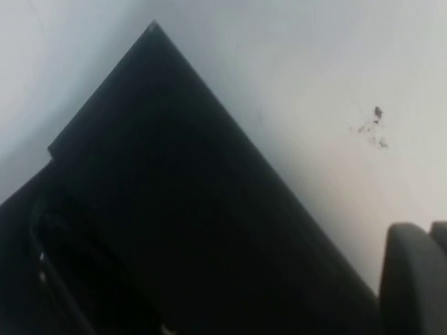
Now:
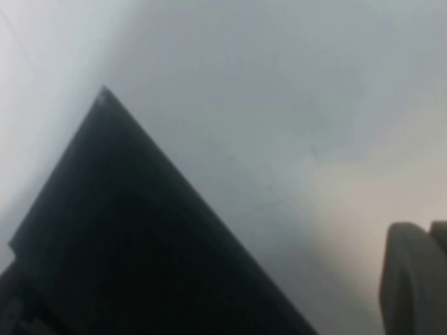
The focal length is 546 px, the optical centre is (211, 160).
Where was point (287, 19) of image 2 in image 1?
[249, 21]
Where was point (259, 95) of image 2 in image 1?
[226, 72]
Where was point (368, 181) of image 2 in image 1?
[296, 138]
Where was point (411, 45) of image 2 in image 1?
[332, 47]
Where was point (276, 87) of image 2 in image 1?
[238, 68]
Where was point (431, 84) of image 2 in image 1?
[343, 74]
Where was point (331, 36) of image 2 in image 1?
[279, 36]
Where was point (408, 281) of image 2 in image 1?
on the gripper
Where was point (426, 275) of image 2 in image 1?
on the gripper
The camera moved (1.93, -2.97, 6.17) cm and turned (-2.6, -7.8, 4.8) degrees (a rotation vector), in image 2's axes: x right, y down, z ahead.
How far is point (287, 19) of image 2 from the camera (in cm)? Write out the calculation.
Match in image 1: (249, 21)
Lens distortion: small
Corrected for the turn = (249, 21) rotated by (2.6, 7.8, -4.8) degrees = (312, -14)
Disparity in y = -14 - 19 = -33 px
Pixels from centre = -14 - 160 = -174 px
Depth = (focal length * move down - pixels from centre * move ahead) / disparity = (546 * (-2.97) - (-174) * 6.17) / (-33) = (-1621.62 - (-1073.58)) / (-33) = -548.04 / (-33) = 16.6 cm
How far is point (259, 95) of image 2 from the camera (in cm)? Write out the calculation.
Match in image 1: (226, 72)
Lens distortion: small
Corrected for the turn = (226, 72) rotated by (2.6, 7.8, -4.8) degrees = (293, 41)
Disparity in y = 41 - 95 = -54 px
Pixels from centre = 41 - 160 = -119 px
Depth = (focal length * move down - pixels from centre * move ahead) / disparity = (546 * (-2.97) - (-119) * 6.17) / (-54) = (-1621.62 - (-734.23)) / (-54) = -887.39 / (-54) = 16.4 cm
